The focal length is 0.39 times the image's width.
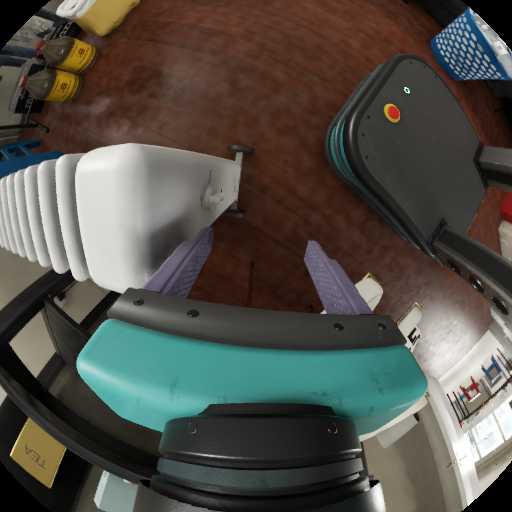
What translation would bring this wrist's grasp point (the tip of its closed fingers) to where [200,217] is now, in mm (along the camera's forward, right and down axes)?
(40, -77, -38)

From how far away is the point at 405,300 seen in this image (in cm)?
82.8

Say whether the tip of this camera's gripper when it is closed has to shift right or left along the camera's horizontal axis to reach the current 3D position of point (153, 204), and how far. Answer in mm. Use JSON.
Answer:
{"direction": "left", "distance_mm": 77}

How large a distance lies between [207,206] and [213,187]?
0.090 ft

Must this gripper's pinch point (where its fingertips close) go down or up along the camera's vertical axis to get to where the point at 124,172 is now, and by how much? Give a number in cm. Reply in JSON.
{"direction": "up", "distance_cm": 3.9}

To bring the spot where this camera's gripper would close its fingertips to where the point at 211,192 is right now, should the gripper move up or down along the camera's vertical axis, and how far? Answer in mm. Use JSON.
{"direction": "up", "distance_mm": 72}

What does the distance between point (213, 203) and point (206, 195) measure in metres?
0.024

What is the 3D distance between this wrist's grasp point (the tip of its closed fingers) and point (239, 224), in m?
0.519

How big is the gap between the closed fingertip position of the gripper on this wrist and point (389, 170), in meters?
0.386

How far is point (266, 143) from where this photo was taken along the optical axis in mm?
587

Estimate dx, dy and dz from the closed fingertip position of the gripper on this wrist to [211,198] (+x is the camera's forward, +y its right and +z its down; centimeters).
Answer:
(4.1, -6.3, -6.3)

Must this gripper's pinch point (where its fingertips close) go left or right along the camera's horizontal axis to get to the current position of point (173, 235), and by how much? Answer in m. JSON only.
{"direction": "left", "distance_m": 0.080}

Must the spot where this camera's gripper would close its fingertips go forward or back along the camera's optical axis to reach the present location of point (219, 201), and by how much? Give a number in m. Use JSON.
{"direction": "forward", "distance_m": 0.043}

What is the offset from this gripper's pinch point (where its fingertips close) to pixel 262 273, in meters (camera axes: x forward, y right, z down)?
(0.586, 0.022, 0.083)

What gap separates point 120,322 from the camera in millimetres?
57

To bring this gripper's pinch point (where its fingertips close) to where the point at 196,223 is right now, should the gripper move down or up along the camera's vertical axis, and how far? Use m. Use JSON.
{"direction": "up", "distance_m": 0.028}

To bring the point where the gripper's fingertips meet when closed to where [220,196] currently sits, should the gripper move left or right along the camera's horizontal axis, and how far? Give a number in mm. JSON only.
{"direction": "left", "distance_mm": 52}

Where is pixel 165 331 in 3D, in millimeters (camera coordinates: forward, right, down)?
(61, -32, 27)

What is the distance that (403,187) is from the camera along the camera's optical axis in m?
0.367

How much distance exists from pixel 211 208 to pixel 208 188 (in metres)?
0.029
